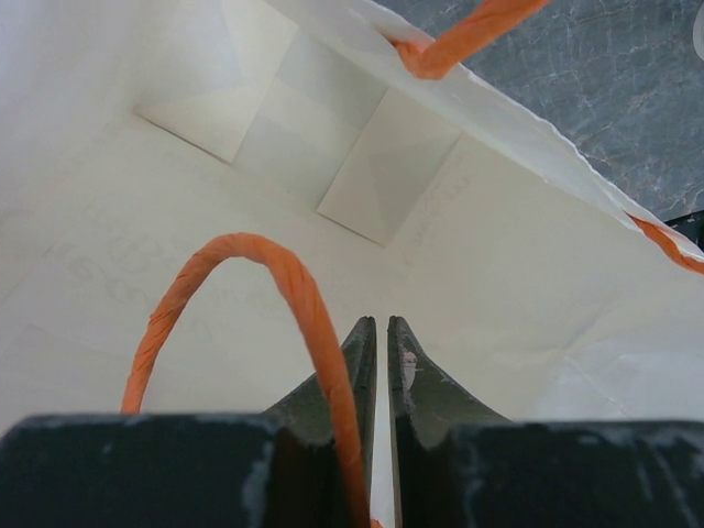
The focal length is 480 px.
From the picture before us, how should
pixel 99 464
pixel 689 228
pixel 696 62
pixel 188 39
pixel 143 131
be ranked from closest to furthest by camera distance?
pixel 99 464, pixel 188 39, pixel 143 131, pixel 696 62, pixel 689 228

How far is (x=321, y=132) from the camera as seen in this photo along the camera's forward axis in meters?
0.35

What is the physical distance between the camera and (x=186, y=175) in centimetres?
34.7

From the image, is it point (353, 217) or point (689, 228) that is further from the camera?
point (689, 228)

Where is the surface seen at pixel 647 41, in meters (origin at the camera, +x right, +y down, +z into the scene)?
(0.231, -0.175, 0.354)

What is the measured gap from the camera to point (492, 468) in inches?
1.21

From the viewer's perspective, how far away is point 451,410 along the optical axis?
0.08 meters

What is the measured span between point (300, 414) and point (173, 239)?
31.5cm

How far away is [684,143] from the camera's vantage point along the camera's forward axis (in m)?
0.40

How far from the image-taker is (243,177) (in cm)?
35.3

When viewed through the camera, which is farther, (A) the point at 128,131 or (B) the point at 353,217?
(B) the point at 353,217

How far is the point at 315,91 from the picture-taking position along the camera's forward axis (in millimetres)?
336

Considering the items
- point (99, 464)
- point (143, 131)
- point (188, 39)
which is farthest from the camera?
point (143, 131)

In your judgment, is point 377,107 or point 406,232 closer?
point 377,107

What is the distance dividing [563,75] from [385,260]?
200 millimetres

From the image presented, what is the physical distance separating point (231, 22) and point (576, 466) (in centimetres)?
33.9

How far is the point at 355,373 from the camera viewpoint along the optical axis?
3.82 inches

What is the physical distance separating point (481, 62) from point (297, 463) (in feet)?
1.18

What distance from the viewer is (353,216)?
378 millimetres

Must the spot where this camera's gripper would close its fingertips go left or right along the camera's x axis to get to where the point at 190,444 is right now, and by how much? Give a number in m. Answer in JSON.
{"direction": "left", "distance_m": 0.020}

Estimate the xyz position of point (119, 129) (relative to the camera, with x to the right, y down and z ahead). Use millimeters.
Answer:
(-155, -90, 329)

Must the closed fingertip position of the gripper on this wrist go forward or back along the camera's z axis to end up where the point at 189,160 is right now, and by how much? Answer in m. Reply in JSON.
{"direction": "forward", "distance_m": 0.195}

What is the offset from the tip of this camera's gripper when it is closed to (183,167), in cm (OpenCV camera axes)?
(-12.8, -8.7, 19.6)

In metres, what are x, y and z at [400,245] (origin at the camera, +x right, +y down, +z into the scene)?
(0.041, -0.015, 0.391)

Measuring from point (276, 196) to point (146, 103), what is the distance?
104mm

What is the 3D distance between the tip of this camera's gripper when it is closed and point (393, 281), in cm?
24.9

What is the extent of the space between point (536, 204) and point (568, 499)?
380 mm
